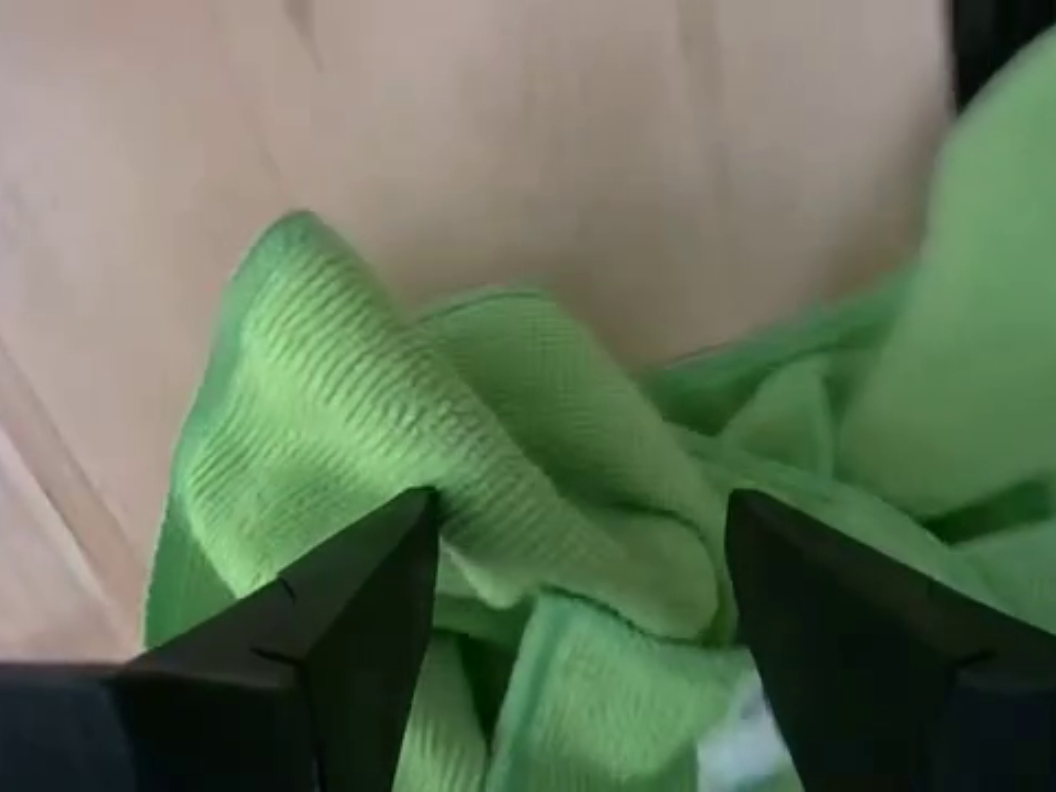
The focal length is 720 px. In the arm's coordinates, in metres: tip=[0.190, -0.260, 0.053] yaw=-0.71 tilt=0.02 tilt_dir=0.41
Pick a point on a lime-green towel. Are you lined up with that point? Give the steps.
Lime-green towel: pixel (480, 507)
Spot straight below the gripper: (590, 516)
Gap right in the picture ≈ -0.016 m
Gap up in the picture ≈ 0.003 m
Picture right, in the arm's axes = (cos(yaw), sin(yaw)) = (cos(-0.71), sin(-0.71)) = (0.758, -0.652)
Picture up, in the arm's axes = (-sin(yaw), cos(yaw)) = (0.652, 0.758)
Move = gap right × picture right + gap up × picture up = -0.016 × (0.758, -0.652) + 0.003 × (0.652, 0.758) = (-0.010, 0.013) m
Target = tip + move = (0.190, -0.260) + (-0.010, 0.013) = (0.180, -0.247) m
Distance to move = √((-0.010)² + 0.013²) = 0.016 m
Lined up (within 0.02 m)? 0.016 < 0.02, so yes
